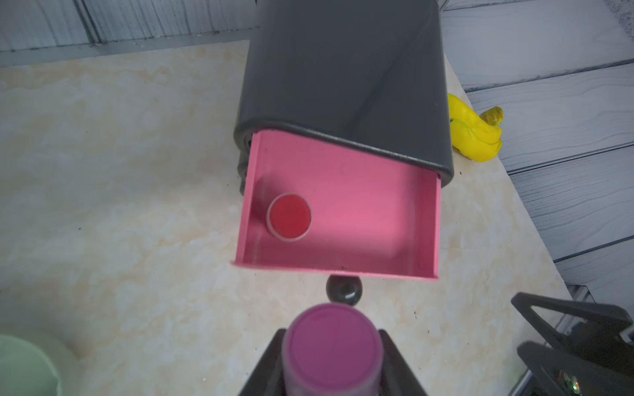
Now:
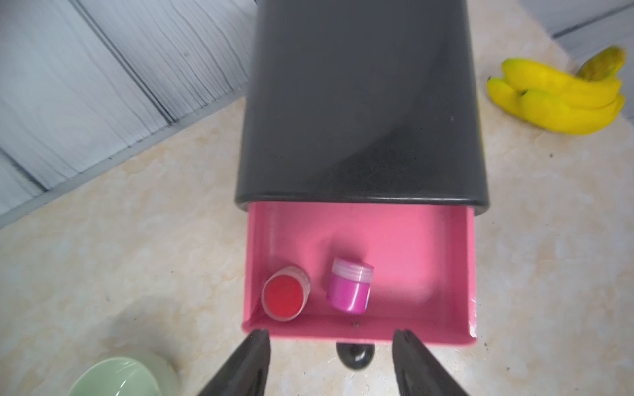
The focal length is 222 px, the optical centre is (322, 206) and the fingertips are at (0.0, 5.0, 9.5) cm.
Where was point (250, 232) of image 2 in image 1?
[253, 157]
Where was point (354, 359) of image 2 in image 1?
[344, 297]
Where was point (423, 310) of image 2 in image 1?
[392, 262]
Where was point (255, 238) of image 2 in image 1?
[257, 163]
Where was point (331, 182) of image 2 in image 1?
[340, 127]
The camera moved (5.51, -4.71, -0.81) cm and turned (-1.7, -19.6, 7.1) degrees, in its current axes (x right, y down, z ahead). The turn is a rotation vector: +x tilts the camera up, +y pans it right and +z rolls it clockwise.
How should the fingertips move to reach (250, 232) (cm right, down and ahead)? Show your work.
In image 1: (253, 157)
Lens distortion: small
Without the rotation = (253, 157) rotated by (1.7, 19.6, -7.1) degrees = (325, 157)
Disparity in x = 325 − 250 = 75 px
Pixels from centre = 325 − 322 = 3 px
Depth = (focal length × move right − pixels from centre × move ahead) ÷ disparity = (222 × 5.51 − 3 × (-0.81)) ÷ 75 = (1223.22 − (-2.43)) ÷ 75 = 1225.65 ÷ 75 = 16.3 cm
Right of the camera = (x − centre x) × depth ÷ focal length = (250 − 322) × 16.3 ÷ 222 = -5.3 cm
Down from the camera = (y − centre y) × depth ÷ focal length = (232 − 206) × 16.3 ÷ 222 = 1.9 cm
Offset = (right, down, depth) − fingertips = (-5.3, 1.9, 16.3) − (0.0, 5.0, 9.5) = (-5.3, -3.1, 6.8) cm
Would closing now pinch that exact spot? no
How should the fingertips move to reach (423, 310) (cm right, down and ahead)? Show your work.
In image 1: (392, 262)
Lens distortion: small
Without the rotation = (392, 262) rotated by (1.7, 19.6, -7.1) degrees = (497, 249)
Disparity in x = 497 − 423 = 74 px
Pixels from centre = 497 − 322 = 175 px
Depth = (focal length × move right − pixels from centre × move ahead) ÷ disparity = (222 × 5.51 − 175 × (-0.81)) ÷ 74 = (1223.22 − (-141.75)) ÷ 74 = 1364.97 ÷ 74 = 18.4 cm
Right of the camera ≈ 8.3 cm
Down from the camera ≈ 8.0 cm
Offset = (right, down, depth) − fingertips = (8.3, 8.0, 18.4) − (0.0, 5.0, 9.5) = (8.3, 3.0, 8.9) cm
Would closing now pinch that exact spot? no
